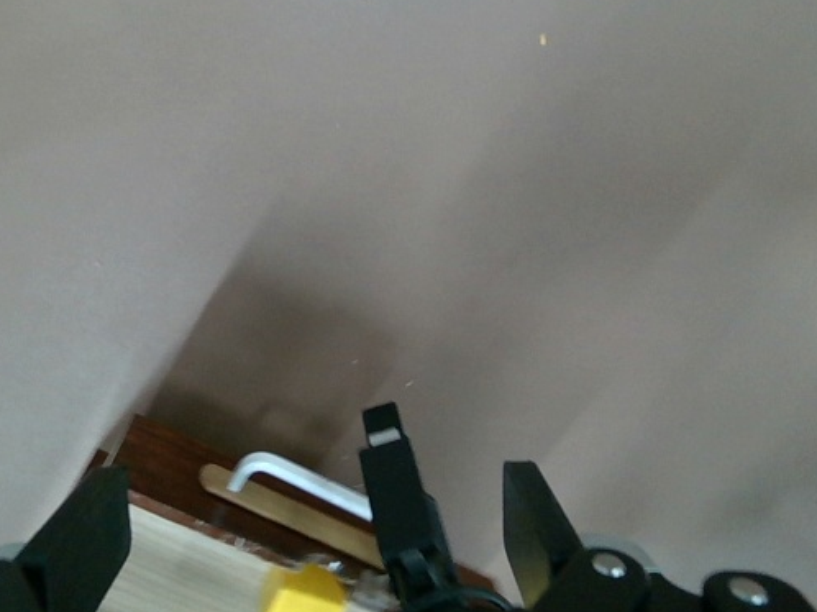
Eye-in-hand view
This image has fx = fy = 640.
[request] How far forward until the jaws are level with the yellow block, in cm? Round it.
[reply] 25
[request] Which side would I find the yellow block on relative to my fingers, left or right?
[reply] left
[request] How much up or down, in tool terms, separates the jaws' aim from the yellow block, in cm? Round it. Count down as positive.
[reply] +22
